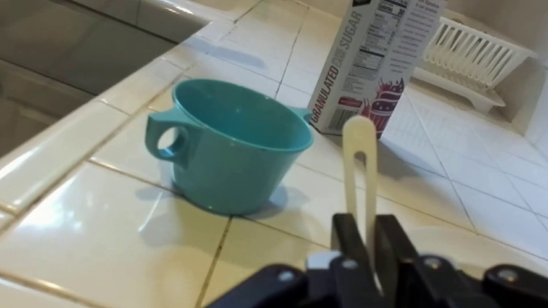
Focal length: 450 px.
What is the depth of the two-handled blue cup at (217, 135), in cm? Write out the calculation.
Real span ≈ 8.2 cm
Endpoints: (174, 102), (278, 183)
Apparent span = √((278 − 174)² + (183 − 102)²) = 132 px
Depth = focal length × real span / apparent span = 450 × 8.2 / 132 = 28.0 cm
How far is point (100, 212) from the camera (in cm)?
26.1
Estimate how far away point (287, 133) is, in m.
0.336
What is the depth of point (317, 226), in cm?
33.5
